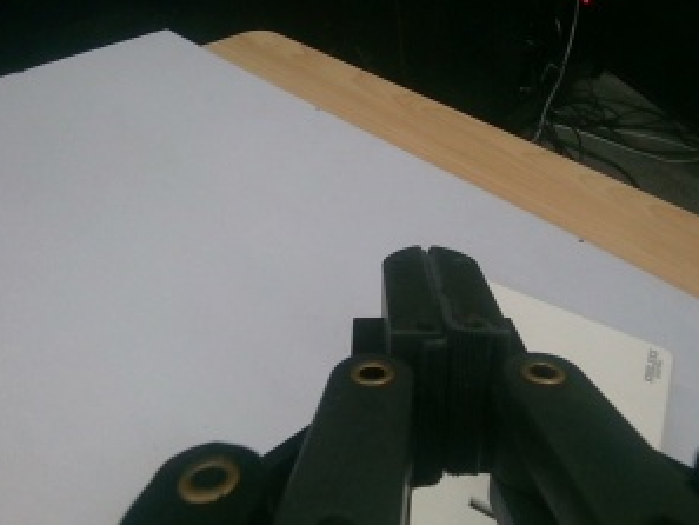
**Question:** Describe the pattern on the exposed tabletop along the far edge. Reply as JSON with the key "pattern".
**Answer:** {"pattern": "light wood grain"}

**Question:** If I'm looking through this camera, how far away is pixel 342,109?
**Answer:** Its depth is about 16.0 inches.

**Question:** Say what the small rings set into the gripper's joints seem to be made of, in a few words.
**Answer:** Brass-coloured metal

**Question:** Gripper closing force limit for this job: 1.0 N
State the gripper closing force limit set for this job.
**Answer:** 1.0 N

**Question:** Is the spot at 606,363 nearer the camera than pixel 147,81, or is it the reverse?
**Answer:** I'd say the spot at 606,363.

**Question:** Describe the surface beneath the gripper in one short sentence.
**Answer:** A table mostly covered by a large, plain, pale sheet lies beneath the gripper.

